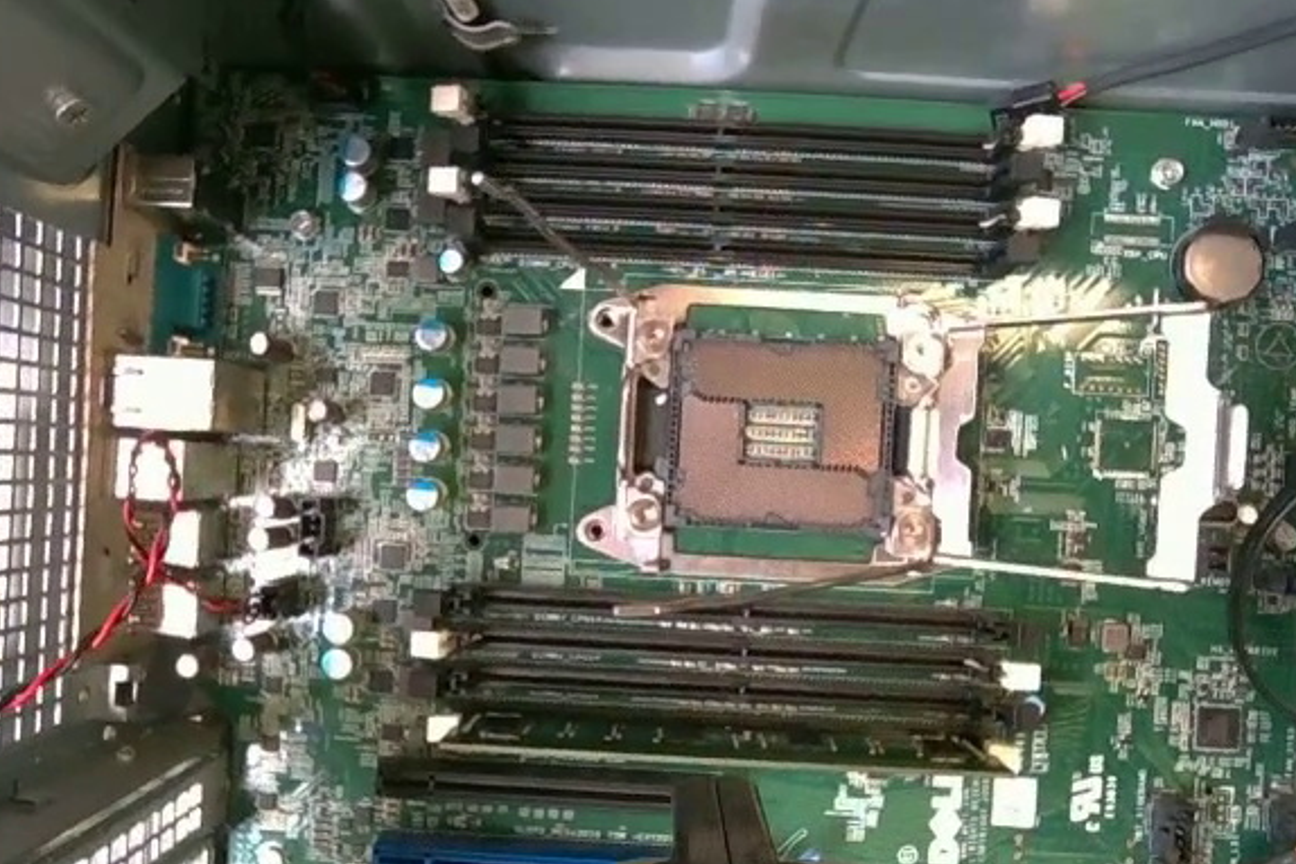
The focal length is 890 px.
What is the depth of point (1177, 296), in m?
0.23
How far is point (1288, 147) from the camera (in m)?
0.23
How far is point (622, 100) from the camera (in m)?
0.24
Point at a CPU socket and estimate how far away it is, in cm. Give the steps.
Position in the image: (791, 425)
Edge pixels: (621, 425), (955, 446)
Span in pixels = sqrt((955 - 621)**2 + (446 - 425)**2) = 335 px
True span ~ 8.6 cm
Distance from the camera = focal length * true span / span in pixels = 890 * 8.6 / 335 = 22.8 cm
